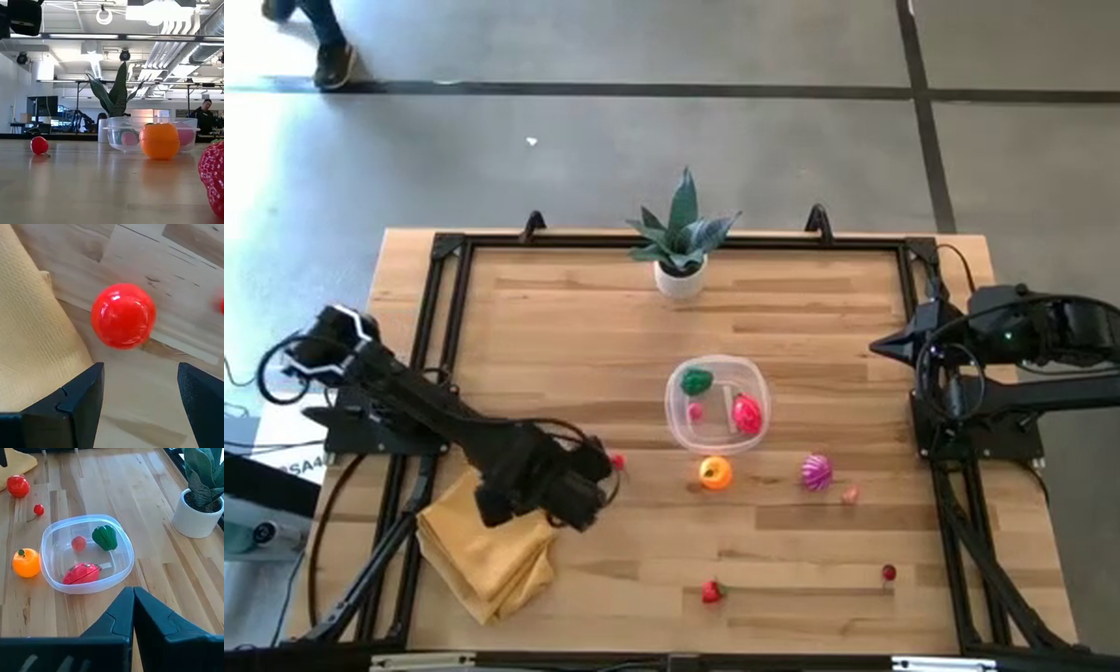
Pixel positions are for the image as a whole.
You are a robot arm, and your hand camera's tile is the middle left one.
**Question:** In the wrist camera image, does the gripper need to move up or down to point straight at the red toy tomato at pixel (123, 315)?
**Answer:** Up, as the camera sees it.

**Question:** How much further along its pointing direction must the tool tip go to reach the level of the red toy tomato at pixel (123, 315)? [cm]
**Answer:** It's 5.3 centimetres.

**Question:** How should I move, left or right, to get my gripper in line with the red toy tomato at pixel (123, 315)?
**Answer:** Looks like left.

